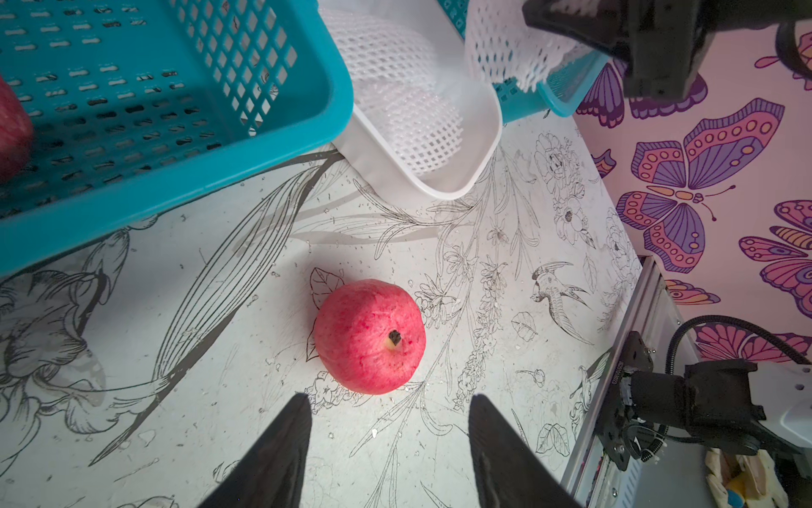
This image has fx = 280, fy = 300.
1. If I flick the teal basket at [170, 96] sideways toward whichever left-or-right border of the image is farthest, does it go left or right?
A. left
B. right
B.
2. Which side edge, right or left, could the teal basket at [170, 96] reach only after the longer sideways trip?
A. left
B. right
B.
